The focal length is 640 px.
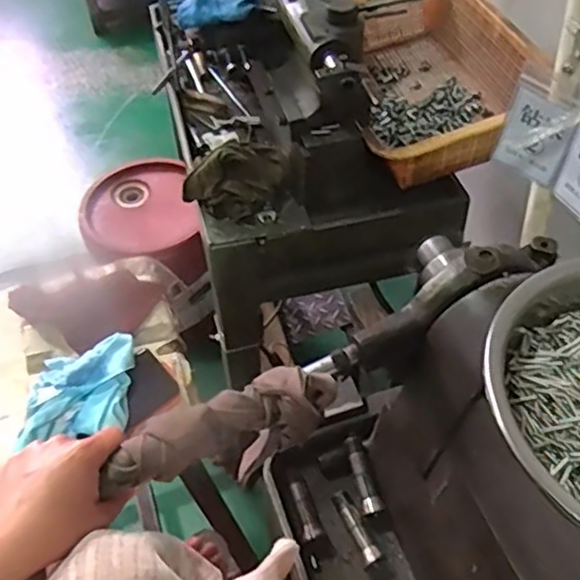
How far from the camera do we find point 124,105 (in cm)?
221.7

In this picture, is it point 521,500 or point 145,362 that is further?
point 145,362

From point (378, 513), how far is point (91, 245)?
98.6 centimetres

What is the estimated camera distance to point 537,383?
362 mm

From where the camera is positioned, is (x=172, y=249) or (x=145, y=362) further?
(x=172, y=249)

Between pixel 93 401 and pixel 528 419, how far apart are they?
0.476 meters

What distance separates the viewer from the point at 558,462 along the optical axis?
0.336m

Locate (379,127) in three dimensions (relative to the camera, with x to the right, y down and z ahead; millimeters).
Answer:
(138, -251, 981)

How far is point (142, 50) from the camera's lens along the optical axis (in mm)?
2576

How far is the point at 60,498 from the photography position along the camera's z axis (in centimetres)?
39.8

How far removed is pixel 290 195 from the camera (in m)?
0.868

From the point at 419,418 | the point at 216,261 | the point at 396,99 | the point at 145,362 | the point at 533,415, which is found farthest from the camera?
the point at 396,99

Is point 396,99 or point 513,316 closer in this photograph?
point 513,316

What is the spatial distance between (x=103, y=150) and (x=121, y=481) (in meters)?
1.859

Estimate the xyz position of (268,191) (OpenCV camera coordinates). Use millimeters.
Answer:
(-30, -134, 856)

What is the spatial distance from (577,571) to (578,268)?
17.7 cm

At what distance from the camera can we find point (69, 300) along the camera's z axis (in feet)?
2.666

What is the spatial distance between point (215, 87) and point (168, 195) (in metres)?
0.357

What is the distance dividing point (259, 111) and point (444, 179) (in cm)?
33.5

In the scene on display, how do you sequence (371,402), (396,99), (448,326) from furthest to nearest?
(396,99) > (371,402) > (448,326)

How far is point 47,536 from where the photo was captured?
1.285 feet

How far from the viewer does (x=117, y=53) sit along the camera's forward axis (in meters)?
2.552

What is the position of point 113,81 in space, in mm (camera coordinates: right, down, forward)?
(-694, -821, 2464)
